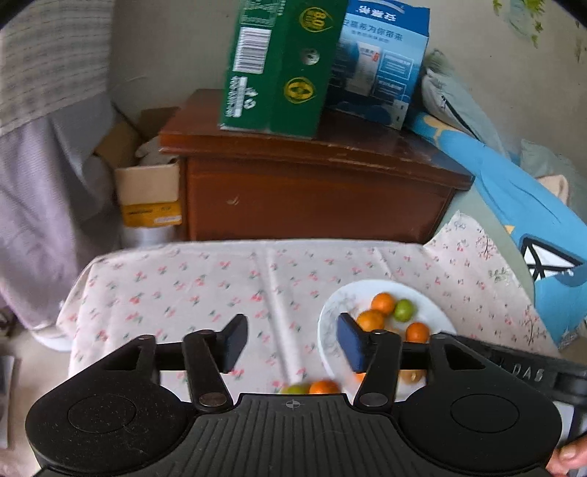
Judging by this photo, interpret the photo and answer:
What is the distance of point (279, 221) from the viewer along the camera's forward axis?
39.9 centimetres

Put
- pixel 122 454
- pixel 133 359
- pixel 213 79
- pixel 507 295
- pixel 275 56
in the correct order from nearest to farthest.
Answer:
pixel 122 454, pixel 133 359, pixel 275 56, pixel 507 295, pixel 213 79

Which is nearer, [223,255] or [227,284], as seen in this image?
[227,284]

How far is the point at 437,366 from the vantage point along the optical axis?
73mm

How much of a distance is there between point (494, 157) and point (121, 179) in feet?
2.176

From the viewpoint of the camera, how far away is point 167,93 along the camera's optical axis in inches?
22.17

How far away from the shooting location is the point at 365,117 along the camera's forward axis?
525mm

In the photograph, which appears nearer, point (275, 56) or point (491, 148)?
point (275, 56)

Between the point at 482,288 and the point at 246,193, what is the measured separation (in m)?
0.404

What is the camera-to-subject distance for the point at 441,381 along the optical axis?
6.3 centimetres

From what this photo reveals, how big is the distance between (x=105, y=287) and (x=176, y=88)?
0.543 meters

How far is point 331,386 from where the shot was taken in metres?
0.242

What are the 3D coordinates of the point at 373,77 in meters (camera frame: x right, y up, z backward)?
(0.164, 0.365, -0.466)

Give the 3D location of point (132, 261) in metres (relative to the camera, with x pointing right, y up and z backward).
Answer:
(-0.223, -0.011, -0.332)

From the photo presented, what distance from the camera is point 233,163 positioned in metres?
0.320

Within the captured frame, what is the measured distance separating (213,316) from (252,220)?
0.150 m

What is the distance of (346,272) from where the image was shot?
40.3cm

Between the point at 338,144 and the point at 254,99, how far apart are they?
0.118 metres

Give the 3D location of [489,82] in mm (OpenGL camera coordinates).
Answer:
(680, 599, -627)

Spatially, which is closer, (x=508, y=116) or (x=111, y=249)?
(x=111, y=249)

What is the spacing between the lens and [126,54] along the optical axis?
1.474ft

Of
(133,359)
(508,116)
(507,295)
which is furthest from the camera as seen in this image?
(508,116)

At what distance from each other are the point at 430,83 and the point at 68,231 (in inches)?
28.09
